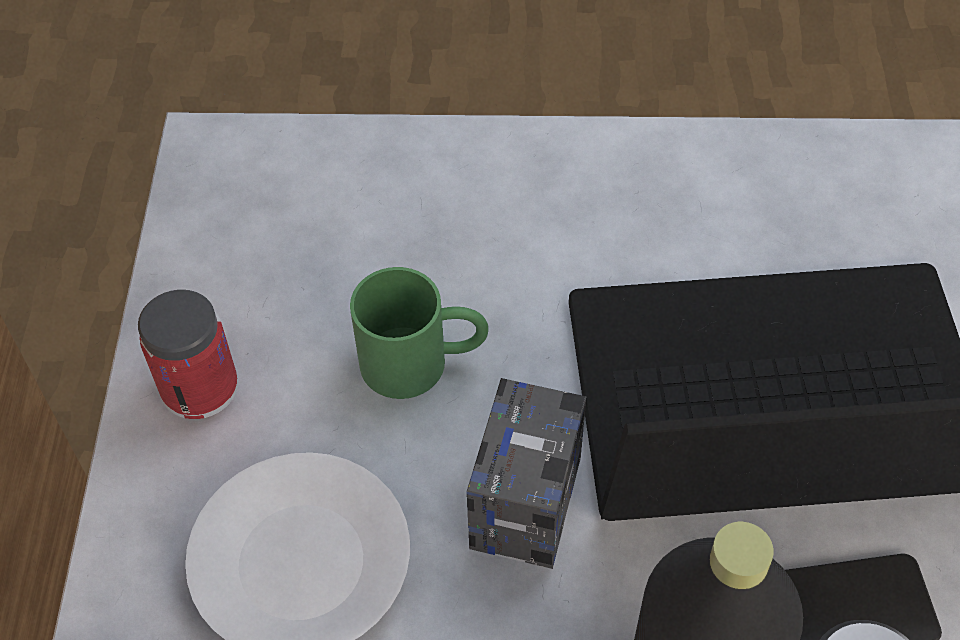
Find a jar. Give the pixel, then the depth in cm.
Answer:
(187,354), 101.3 cm

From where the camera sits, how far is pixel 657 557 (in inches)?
39.92

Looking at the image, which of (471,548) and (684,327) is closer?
(471,548)

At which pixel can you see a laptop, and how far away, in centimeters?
(769, 369), 109.3 centimeters

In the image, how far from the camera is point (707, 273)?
1165mm

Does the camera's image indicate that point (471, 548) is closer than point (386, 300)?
Yes

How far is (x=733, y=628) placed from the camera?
700mm

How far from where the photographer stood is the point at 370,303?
108.7 centimetres

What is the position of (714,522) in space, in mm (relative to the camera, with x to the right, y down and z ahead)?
(179, 155, 1030)

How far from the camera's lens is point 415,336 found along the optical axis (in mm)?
1030

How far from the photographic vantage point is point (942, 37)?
2.670 m

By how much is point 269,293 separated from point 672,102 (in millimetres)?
1573

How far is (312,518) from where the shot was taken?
1032 mm

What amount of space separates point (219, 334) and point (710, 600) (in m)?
0.484

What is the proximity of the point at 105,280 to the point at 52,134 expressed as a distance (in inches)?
14.96

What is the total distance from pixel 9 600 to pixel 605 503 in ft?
3.111

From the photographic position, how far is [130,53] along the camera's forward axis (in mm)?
2677

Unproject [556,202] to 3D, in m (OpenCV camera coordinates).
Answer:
(0.069, -0.106, 1.213)

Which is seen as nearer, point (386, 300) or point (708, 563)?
point (708, 563)
